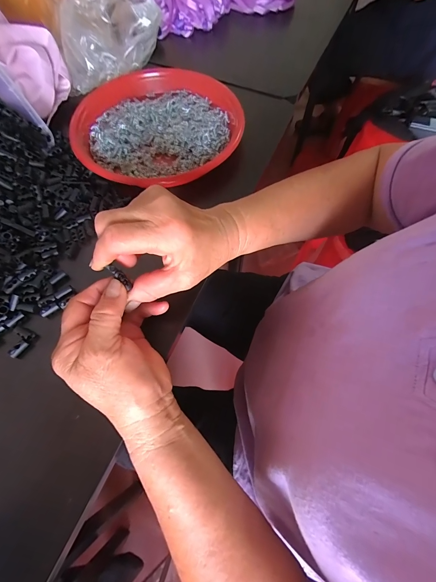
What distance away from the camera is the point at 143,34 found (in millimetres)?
416

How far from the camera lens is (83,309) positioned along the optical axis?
0.723 feet

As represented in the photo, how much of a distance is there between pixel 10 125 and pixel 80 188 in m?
0.107

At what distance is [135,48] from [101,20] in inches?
2.22

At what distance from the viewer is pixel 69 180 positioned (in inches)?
13.52

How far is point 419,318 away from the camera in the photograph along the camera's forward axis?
17.9 centimetres

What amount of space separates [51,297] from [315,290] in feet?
0.935

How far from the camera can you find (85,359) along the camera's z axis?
0.635 ft

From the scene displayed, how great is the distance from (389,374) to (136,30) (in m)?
0.575

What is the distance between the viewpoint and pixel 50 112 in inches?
15.93

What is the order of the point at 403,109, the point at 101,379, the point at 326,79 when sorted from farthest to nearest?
the point at 326,79 → the point at 403,109 → the point at 101,379

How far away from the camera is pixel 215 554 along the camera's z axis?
0.197 meters

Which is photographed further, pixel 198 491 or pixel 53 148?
pixel 53 148

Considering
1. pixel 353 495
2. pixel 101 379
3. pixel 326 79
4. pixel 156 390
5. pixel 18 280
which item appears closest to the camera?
pixel 353 495

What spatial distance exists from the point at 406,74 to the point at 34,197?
1260 mm

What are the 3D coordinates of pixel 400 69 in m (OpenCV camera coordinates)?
(0.633, -0.770, 0.920)

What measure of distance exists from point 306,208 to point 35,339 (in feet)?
1.054

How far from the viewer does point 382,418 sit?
0.559 ft

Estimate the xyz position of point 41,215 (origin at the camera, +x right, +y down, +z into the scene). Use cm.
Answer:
(-21.6, -9.2, 32.4)

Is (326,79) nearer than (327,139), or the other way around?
(326,79)

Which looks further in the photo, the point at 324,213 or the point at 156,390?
the point at 324,213

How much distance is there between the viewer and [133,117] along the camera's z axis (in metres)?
0.385

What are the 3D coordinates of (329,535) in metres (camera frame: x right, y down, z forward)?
(0.068, 0.149, 0.161)
